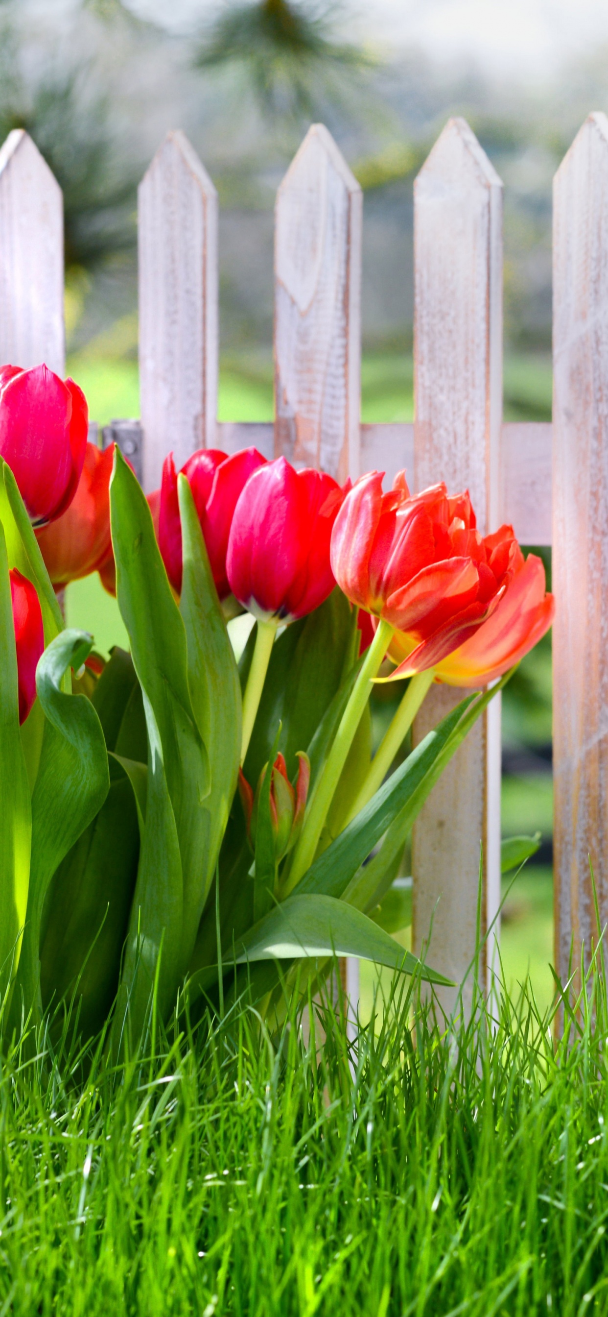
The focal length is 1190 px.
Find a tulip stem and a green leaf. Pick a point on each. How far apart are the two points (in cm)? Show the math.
Tulip stem: at (337, 757), depth ≈ 46.3 cm
Green leaf: at (163, 757), depth ≈ 42.6 cm
Offset in the image plane ≈ 6.3 cm
Depth offset = 46.3 − 42.6 = 3.7 cm
Total distance = √(offset in the image plane² + depth offset²) = √(6.3² + 3.7²) = 7.3 cm
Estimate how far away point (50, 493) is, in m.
0.439
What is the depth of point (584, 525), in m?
0.672
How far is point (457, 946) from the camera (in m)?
0.671
